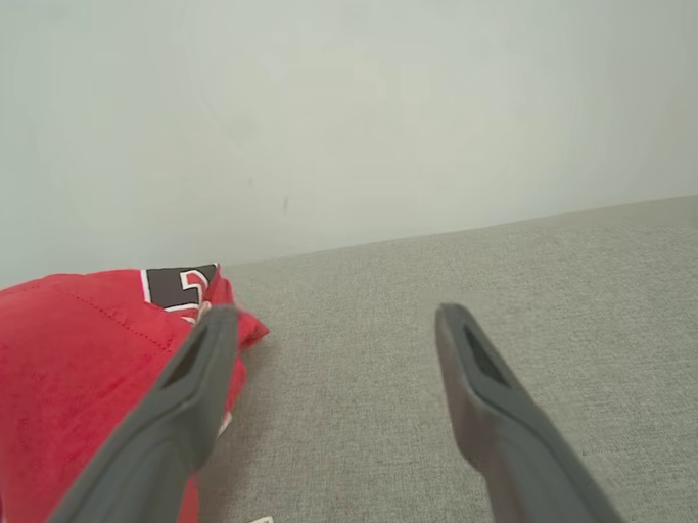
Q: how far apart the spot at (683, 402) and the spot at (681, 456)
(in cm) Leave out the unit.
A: 3.0
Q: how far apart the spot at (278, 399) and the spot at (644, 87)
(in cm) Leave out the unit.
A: 47.4
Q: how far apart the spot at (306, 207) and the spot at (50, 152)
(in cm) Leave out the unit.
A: 29.2
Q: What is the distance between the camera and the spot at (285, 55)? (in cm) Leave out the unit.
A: 50.2
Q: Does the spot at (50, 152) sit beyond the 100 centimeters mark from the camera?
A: Nope
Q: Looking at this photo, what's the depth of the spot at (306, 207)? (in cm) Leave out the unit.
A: 57.4
